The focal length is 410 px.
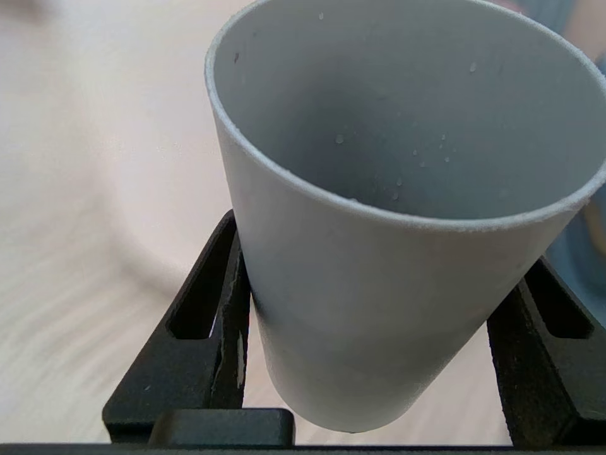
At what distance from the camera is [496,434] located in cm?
25.0

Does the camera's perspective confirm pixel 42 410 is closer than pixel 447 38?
No

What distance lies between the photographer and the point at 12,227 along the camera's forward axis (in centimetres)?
37.9

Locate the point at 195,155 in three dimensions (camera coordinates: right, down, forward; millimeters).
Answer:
(-63, -43, 249)

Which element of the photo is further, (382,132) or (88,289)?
(88,289)

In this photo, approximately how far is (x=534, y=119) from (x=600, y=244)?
75.8 centimetres

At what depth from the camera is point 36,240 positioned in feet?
1.203

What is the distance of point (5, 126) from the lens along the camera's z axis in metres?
0.519

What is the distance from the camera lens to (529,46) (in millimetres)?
93

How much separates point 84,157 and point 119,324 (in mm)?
252

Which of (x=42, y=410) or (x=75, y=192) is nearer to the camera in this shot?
(x=42, y=410)

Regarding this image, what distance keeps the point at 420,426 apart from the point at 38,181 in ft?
1.391

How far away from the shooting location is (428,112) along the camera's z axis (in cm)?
11.8

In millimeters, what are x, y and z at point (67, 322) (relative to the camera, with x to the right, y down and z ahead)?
(-167, 68, 301)

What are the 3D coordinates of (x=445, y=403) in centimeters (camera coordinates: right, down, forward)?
(9.5, 11.6, 26.6)

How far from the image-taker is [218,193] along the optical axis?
26.3cm

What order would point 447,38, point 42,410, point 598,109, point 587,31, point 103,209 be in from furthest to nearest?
point 587,31 → point 103,209 → point 42,410 → point 447,38 → point 598,109

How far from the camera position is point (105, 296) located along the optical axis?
320 millimetres

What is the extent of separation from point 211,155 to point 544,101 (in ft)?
0.626

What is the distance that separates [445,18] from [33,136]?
1.754 feet

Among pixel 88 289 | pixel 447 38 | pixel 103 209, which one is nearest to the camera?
pixel 447 38

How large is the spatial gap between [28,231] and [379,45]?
1.229ft

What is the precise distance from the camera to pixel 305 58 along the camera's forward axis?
106 millimetres
